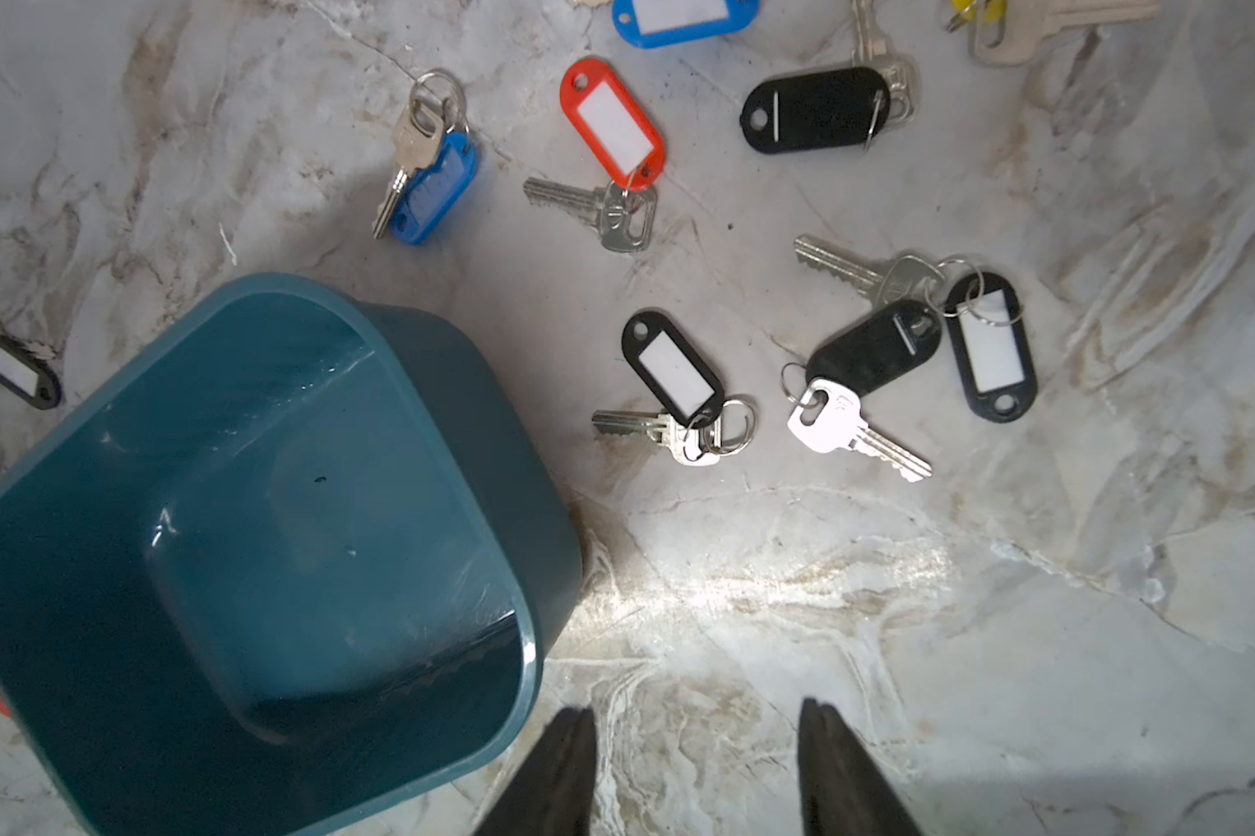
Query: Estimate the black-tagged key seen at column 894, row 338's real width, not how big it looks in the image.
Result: approx. 2.2 centimetres
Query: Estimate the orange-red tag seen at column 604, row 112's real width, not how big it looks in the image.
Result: approx. 2.2 centimetres
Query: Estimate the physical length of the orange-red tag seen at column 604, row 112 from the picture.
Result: approx. 4.9 centimetres
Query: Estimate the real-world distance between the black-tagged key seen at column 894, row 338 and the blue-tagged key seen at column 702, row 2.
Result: approx. 12.1 centimetres
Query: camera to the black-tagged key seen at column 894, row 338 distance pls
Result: approx. 19.2 centimetres
